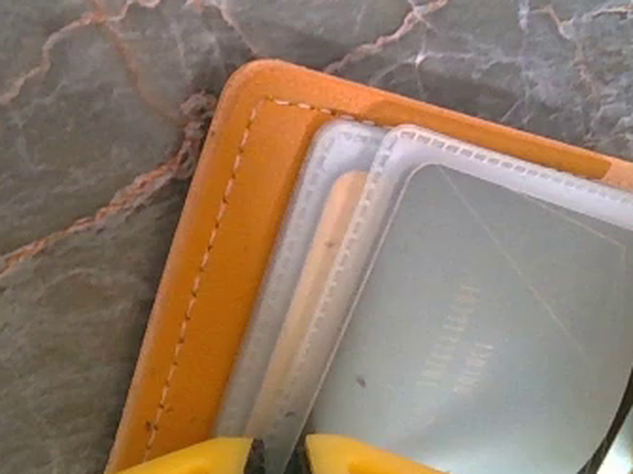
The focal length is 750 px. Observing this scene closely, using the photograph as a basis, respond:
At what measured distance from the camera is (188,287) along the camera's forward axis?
0.280 ft

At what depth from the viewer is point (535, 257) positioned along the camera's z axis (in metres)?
0.107

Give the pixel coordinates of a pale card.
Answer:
(503, 327)

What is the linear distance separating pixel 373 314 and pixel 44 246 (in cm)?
4.2

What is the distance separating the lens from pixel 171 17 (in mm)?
76

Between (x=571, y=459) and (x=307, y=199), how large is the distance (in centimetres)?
6.9

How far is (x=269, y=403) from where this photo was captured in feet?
0.310

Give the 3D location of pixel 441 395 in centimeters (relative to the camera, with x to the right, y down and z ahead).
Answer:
(1.7, 2.2, 10.7)

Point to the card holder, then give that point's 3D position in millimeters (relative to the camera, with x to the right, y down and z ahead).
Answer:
[208,276], at (-13, 5, 86)

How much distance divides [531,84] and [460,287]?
0.030m

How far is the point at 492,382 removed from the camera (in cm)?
11.1

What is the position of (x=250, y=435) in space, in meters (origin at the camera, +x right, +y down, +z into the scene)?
(-0.009, 0.025, 0.095)

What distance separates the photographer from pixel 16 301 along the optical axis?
0.080 m

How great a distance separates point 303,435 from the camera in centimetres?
9.9

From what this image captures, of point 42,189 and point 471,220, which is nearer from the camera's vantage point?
point 42,189

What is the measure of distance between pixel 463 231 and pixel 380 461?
0.032 metres

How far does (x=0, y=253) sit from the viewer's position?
0.078m

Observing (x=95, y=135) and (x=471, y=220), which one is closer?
(x=95, y=135)

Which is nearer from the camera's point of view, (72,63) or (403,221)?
(72,63)
